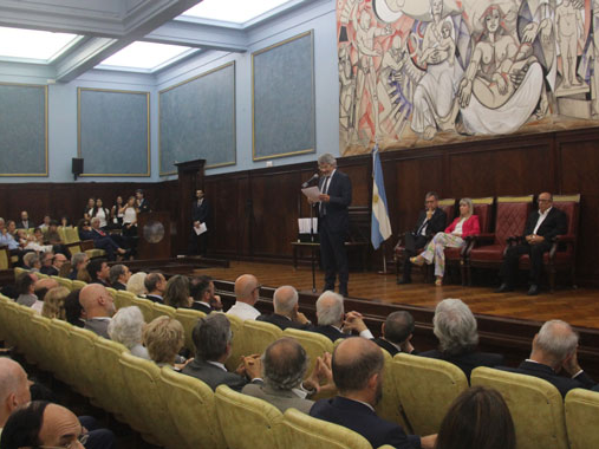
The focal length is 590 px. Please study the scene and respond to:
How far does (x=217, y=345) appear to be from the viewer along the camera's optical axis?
2.70 metres

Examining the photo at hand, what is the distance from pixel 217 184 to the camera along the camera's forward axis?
507 inches

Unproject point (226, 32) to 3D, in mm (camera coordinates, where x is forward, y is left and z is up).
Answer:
(11558, 1408, 3711)

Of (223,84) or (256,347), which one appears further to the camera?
(223,84)

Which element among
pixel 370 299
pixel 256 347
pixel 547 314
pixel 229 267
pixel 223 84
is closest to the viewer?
pixel 256 347

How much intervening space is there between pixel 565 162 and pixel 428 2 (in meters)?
2.97

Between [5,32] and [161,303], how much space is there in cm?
1044

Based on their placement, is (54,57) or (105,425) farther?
(54,57)

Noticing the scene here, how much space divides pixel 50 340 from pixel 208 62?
10267 millimetres

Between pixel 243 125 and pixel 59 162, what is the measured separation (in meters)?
5.22

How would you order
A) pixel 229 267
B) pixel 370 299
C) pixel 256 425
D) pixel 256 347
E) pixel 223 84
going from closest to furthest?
pixel 256 425
pixel 256 347
pixel 370 299
pixel 229 267
pixel 223 84

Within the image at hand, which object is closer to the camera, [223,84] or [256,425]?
[256,425]

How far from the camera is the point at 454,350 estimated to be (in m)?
2.61

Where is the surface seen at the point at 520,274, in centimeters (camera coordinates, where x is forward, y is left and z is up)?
(633, -241, -55)

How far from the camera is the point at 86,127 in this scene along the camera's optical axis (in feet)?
48.6

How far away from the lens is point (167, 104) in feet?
48.9

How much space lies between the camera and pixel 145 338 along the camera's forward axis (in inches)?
117

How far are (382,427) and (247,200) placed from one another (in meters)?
10.1

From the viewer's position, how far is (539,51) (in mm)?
6480

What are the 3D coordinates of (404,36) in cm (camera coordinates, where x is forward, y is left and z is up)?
(820, -147, 264)

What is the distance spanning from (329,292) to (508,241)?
10.4 feet

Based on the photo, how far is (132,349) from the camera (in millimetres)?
3360

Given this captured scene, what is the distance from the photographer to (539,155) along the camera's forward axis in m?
6.58
